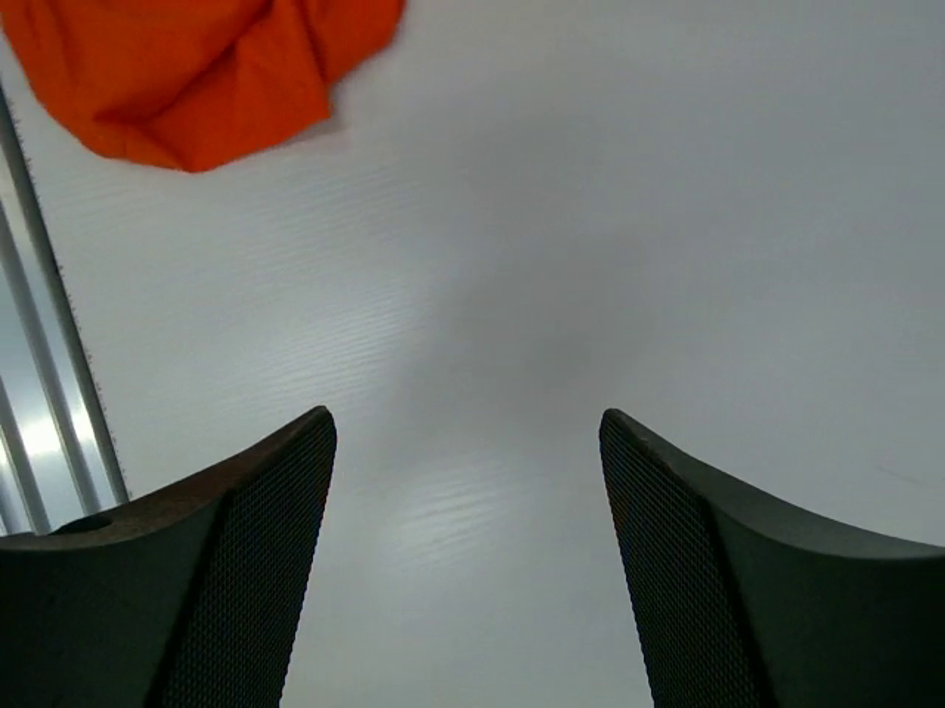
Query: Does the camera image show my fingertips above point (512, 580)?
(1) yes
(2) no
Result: (1) yes
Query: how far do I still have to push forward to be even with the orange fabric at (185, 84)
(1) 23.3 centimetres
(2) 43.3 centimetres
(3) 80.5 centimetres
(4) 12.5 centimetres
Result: (1) 23.3 centimetres
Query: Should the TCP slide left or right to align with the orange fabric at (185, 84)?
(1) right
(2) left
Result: (2) left
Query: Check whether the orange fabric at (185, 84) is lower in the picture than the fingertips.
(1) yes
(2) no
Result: (2) no
